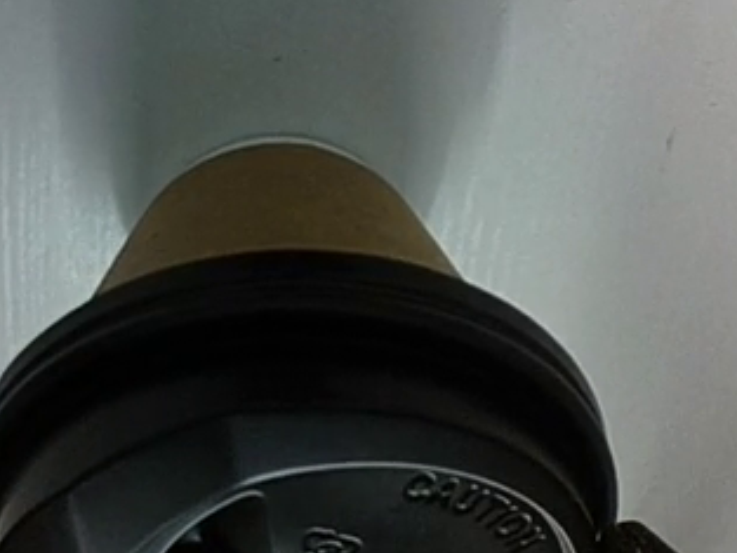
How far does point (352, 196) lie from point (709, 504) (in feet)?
0.621

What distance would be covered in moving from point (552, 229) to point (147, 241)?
0.098 meters

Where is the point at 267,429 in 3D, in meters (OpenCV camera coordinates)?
(-0.009, 0.015, 0.076)

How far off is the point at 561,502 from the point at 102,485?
49mm

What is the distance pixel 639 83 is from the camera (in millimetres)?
175

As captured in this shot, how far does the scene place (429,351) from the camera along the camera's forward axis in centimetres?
8.6

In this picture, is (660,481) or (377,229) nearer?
(377,229)

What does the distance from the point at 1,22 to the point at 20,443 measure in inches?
3.87

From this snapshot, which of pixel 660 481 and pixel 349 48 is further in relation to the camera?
pixel 660 481

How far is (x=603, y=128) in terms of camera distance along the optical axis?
0.589 feet

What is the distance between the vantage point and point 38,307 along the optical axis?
0.177m

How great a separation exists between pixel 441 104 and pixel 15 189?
0.308ft

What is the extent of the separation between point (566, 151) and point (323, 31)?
63 mm

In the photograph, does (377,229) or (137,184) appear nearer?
(377,229)

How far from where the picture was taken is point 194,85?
158mm

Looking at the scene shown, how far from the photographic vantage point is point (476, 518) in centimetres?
8.4

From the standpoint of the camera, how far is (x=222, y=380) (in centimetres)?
7.9

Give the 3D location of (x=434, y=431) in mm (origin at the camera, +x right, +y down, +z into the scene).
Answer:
(7, 16, 80)

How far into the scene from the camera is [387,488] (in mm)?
80

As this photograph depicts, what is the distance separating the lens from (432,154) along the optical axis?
17.5 cm

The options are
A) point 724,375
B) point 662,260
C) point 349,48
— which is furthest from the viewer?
point 724,375

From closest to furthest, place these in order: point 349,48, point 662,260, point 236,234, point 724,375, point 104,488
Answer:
1. point 104,488
2. point 236,234
3. point 349,48
4. point 662,260
5. point 724,375

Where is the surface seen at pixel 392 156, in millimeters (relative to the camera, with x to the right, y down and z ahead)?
(5, -26, 174)
